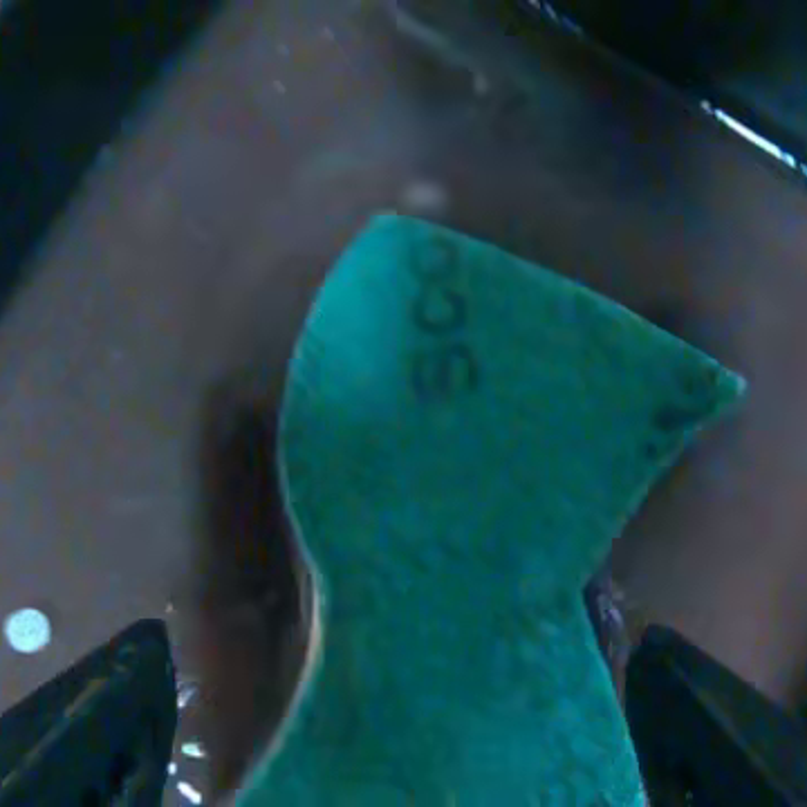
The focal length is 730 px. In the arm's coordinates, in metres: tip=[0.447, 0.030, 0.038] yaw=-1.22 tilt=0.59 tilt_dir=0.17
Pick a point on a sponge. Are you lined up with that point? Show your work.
Sponge: at (498, 404)
Going straight down, the gripper lands at: (383, 640)
Error right in the picture ≈ 0.018 m
Error up in the picture ≈ 0.036 m
Picture right, in the arm's axes = (cos(yaw), sin(yaw)) = (cos(-1.22), sin(-1.22)) = (0.344, -0.939)
Picture up, in the arm's axes = (-sin(yaw), cos(yaw)) = (0.939, 0.344)
Move = error right · picture right + error up · picture up = 0.018 · (0.344, -0.939) + 0.036 · (0.939, 0.344) = (0.040, -0.005) m
Goal = tip + move = (0.447, 0.030) + (0.040, -0.005) = (0.487, 0.025) m
Length of the move = √(0.040² + (-0.005)²) = 0.040 m
Lined up (within 0.02 m)? 0.040 ≥ 0.02, so no
